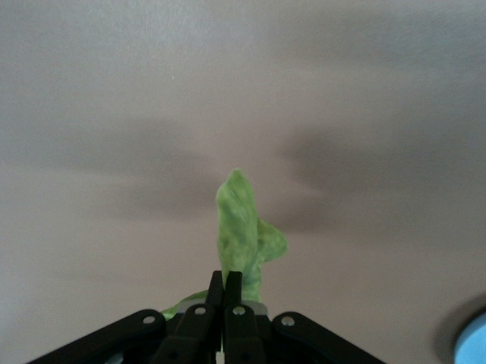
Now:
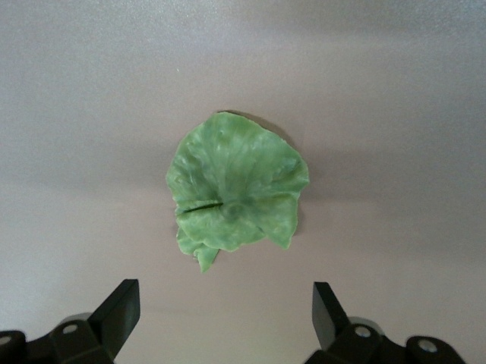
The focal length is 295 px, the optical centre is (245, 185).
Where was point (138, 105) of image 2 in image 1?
[141, 103]
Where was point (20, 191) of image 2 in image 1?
[41, 170]
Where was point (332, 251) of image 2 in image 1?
[280, 217]
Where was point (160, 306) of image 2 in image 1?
[145, 274]
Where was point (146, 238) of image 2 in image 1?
[139, 209]
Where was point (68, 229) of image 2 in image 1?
[75, 202]
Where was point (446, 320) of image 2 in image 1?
[370, 276]
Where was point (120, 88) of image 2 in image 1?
[129, 91]
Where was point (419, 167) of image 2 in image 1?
[333, 150]
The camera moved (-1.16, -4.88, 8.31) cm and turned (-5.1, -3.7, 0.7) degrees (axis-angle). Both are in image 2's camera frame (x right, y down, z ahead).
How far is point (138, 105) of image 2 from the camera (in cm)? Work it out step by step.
Same point in image 1: (141, 103)
Lens distortion: small
Without the rotation = (141, 103) rotated by (5.1, 3.7, -0.7) degrees = (158, 77)
Parallax in y = 77 - 105 = -28 px
Pixels from centre = 77 - 185 = -108 px
Depth = (focal length * move down - pixels from centre * move ahead) / parallax = (295 * (-4.88) - (-108) * 8.31) / (-28) = (-1439.6 - (-897.48)) / (-28) = -542.12 / (-28) = 19.4 cm
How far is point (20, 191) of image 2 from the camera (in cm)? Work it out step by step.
Same point in image 1: (41, 170)
Lens distortion: small
Without the rotation = (41, 170) rotated by (5.1, 3.7, -0.7) degrees = (66, 147)
Parallax in x = 66 - 20 = 46 px
Pixels from centre = 66 - 245 = -179 px
Depth = (focal length * move right - pixels from centre * move ahead) / parallax = (295 * (-1.16) - (-179) * 8.31) / 46 = (-342.2 - (-1487.49)) / 46 = 1145.29 / 46 = 24.9 cm
